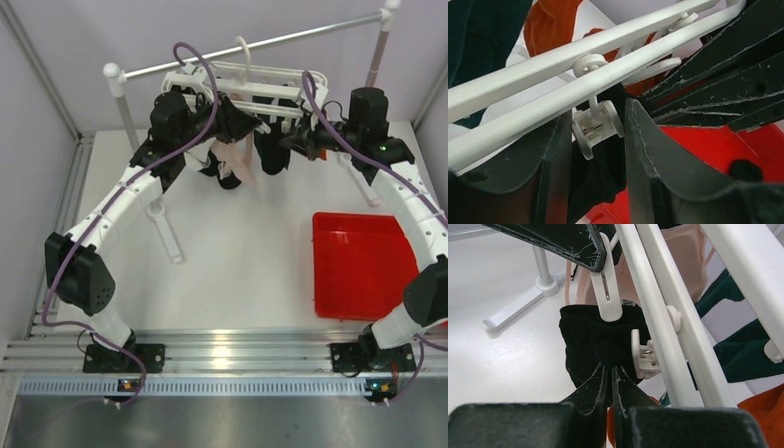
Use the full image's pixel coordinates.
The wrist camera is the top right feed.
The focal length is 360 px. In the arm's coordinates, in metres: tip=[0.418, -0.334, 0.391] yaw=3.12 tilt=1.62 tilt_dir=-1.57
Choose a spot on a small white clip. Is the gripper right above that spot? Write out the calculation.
Small white clip: at (595, 123)
Spot straight below the gripper: (597, 109)
Error right in the picture ≈ 0.002 m
Error up in the picture ≈ -0.003 m
Picture right, in the arm's axes = (cos(yaw), sin(yaw)) = (cos(3.12), sin(3.12)) = (-1.000, 0.022)
Picture up, in the arm's axes = (-sin(yaw), cos(yaw)) = (-0.022, -1.000)
Move = error right × picture right + error up × picture up = 0.002 × (-1.000, 0.022) + (-0.003) × (-0.022, -1.000) = (-0.002, 0.003) m
New position = tip + move = (0.418, -0.334) + (-0.002, 0.003) = (0.416, -0.331) m
Length of the move = √((-0.002)² + 0.003²) = 0.004 m
Lined up (within 0.02 m)? 0.004 < 0.02, so yes
